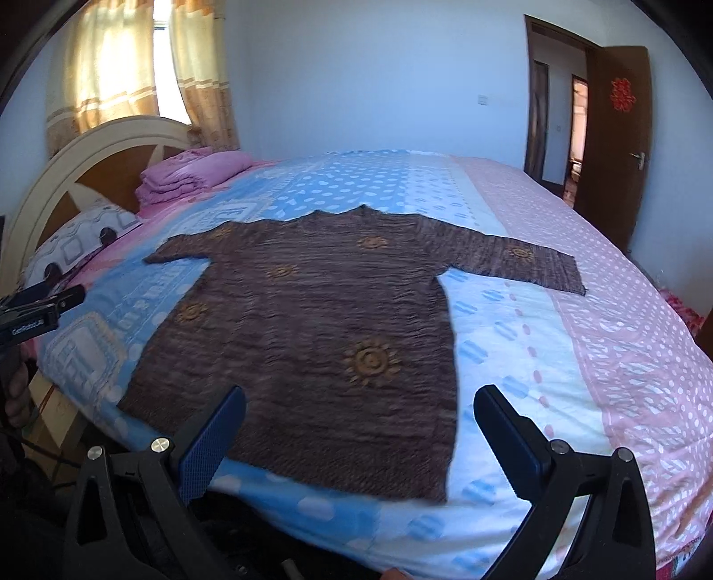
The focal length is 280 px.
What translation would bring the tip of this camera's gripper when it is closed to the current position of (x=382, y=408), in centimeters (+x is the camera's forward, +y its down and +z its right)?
(10.4, 5.5, 1.9)

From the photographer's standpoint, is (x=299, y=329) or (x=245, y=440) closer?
(x=245, y=440)

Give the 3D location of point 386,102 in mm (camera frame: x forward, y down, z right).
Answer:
(1811, -1707, 220)

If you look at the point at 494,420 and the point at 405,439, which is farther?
the point at 405,439

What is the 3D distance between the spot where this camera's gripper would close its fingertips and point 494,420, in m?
0.066

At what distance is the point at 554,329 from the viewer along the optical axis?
27.8 centimetres

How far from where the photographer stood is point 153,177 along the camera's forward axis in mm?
950

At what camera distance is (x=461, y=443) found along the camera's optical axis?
20.4 centimetres

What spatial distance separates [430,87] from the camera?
1.658 meters

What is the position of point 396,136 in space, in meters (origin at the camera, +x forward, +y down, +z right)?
(1.991, -1.447, 0.311)

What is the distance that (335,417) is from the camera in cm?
23.1

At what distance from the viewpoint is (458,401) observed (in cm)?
23.2

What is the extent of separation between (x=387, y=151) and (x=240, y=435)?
1552 millimetres

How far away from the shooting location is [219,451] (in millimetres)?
76

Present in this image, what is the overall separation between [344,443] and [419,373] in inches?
3.89

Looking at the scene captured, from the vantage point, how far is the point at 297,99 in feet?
6.142

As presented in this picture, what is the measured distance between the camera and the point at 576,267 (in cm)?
37.5

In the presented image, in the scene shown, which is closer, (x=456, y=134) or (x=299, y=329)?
(x=299, y=329)

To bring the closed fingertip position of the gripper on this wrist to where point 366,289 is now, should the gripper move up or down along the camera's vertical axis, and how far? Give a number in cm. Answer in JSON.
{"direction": "up", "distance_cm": 5.9}

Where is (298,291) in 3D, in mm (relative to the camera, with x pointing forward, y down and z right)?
(361, -21, -82)

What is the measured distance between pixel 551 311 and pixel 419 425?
9.43 inches

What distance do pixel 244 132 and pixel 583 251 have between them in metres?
2.487

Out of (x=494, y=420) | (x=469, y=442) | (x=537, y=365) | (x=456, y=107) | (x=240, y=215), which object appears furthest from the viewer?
(x=456, y=107)

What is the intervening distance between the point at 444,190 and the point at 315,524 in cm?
78.9

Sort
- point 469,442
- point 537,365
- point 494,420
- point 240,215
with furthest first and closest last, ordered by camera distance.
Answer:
point 240,215 → point 537,365 → point 469,442 → point 494,420

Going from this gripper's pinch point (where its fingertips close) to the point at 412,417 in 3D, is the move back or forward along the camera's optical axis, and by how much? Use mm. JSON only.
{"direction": "forward", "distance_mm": 97}

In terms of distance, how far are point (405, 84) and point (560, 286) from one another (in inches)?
88.37
